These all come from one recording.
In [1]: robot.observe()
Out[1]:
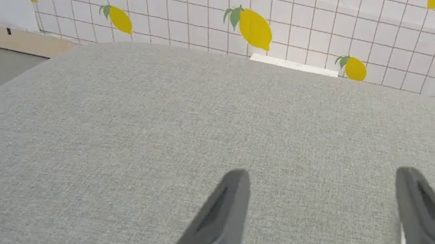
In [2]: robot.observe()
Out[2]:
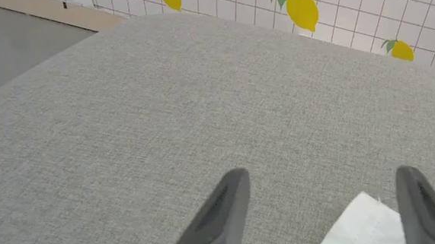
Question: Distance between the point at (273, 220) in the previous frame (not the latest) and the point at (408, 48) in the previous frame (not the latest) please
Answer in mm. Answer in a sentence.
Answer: Going straight from the point at (273, 220) in the previous frame (not the latest) to the point at (408, 48) in the previous frame (not the latest) covers 729 millimetres.

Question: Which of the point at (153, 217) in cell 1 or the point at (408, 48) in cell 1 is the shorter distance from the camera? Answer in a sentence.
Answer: Of the point at (153, 217) in cell 1 and the point at (408, 48) in cell 1, the shallower in depth is the point at (153, 217) in cell 1.

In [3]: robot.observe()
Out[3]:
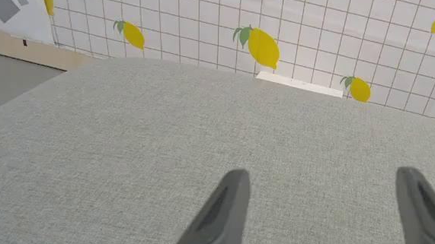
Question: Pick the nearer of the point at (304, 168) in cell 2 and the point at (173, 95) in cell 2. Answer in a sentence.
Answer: Between the point at (304, 168) in cell 2 and the point at (173, 95) in cell 2, the one closer to the camera is the point at (304, 168) in cell 2.

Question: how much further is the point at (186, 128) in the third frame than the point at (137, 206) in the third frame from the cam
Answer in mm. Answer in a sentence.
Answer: The depth of the point at (186, 128) in the third frame exceeds that of the point at (137, 206) in the third frame by 76 millimetres.

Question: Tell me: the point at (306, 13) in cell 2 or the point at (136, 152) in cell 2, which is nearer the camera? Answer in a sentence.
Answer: In the depth comparison of the point at (306, 13) in cell 2 and the point at (136, 152) in cell 2, the closer one is the point at (136, 152) in cell 2.

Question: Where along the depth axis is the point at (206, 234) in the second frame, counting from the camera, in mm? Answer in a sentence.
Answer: The distance from the camera to the point at (206, 234) in the second frame is 82 millimetres.

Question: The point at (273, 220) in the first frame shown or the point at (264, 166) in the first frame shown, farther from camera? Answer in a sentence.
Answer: Comparing how far the point at (273, 220) in the first frame shown and the point at (264, 166) in the first frame shown are from the camera, the farther is the point at (264, 166) in the first frame shown.

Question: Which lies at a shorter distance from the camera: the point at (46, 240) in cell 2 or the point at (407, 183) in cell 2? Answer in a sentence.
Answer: Of the point at (46, 240) in cell 2 and the point at (407, 183) in cell 2, nearest the camera position is the point at (407, 183) in cell 2.

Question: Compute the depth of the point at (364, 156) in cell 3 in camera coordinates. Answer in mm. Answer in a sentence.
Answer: The depth of the point at (364, 156) in cell 3 is 286 millimetres.

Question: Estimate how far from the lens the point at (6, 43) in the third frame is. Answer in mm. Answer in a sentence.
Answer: The depth at the point at (6, 43) in the third frame is 1171 millimetres.

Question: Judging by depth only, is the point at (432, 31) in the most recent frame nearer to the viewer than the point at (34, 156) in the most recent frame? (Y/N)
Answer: N

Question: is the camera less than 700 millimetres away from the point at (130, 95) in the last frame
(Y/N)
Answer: Y

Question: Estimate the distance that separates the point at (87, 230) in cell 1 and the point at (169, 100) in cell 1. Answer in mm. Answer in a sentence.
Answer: The distance of the point at (87, 230) in cell 1 from the point at (169, 100) in cell 1 is about 136 millimetres.

